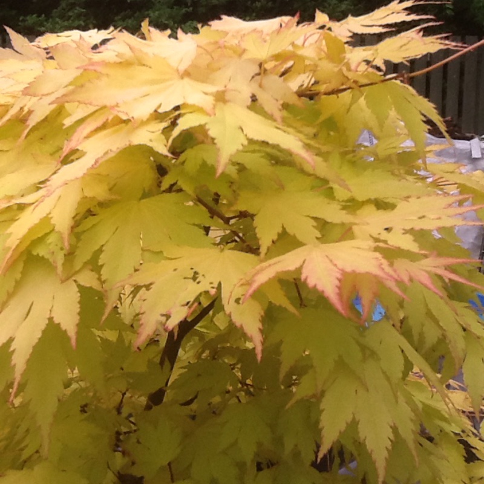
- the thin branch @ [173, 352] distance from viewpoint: 571 mm.
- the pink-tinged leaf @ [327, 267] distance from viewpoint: 397 mm.
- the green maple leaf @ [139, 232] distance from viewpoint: 439 mm.
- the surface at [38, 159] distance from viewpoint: 479 mm.
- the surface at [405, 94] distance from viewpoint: 489 mm.
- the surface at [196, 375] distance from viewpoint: 574 mm.
